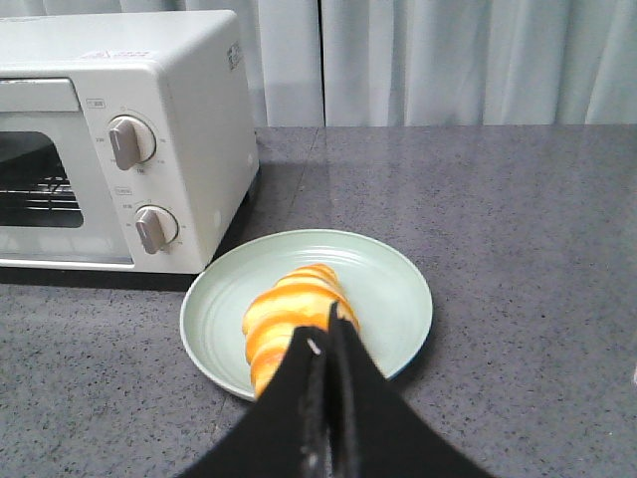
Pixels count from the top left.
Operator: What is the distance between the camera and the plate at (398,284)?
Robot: 416 millimetres
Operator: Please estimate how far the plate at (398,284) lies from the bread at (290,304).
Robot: 123 millimetres
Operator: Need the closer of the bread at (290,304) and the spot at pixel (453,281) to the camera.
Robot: the bread at (290,304)
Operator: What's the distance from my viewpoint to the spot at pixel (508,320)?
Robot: 393 millimetres
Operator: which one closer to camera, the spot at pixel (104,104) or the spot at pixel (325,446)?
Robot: the spot at pixel (325,446)
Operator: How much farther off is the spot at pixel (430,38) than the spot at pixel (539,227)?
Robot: 167 millimetres
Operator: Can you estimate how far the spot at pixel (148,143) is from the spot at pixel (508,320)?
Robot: 307 millimetres
